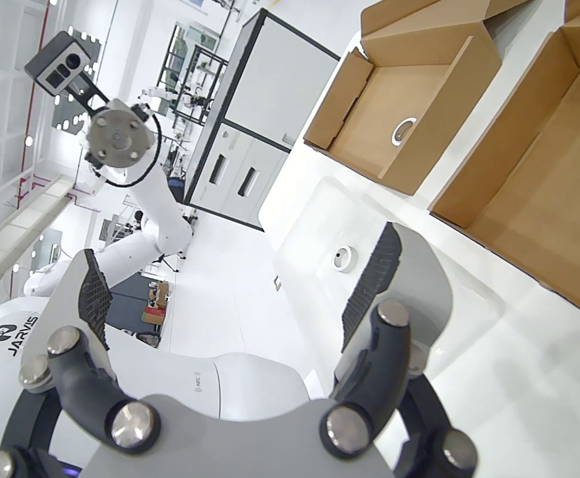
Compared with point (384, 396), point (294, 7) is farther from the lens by 148.9 inches.
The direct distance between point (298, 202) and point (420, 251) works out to 26.7 inches.
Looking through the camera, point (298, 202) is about 30.1 inches away.
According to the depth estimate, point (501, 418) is 11.3 inches from the camera.
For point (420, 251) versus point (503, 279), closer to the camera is point (420, 251).
